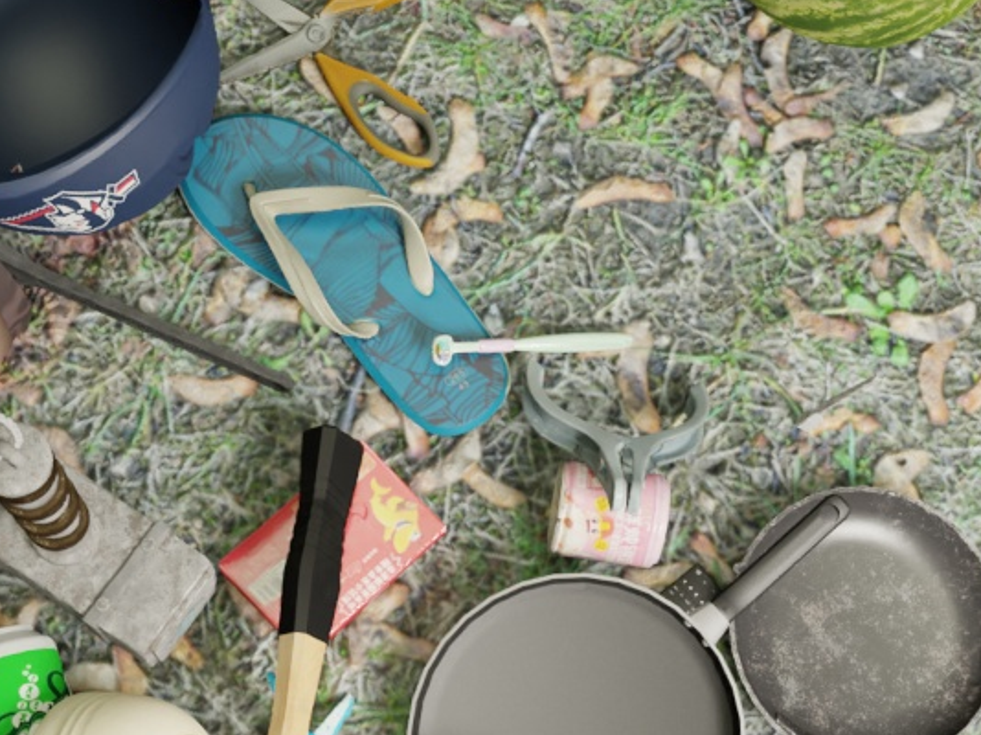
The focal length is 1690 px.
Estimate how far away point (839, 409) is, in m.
1.157
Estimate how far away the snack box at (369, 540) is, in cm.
116.3
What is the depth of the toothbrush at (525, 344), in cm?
120.5
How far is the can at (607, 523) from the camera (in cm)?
117.7
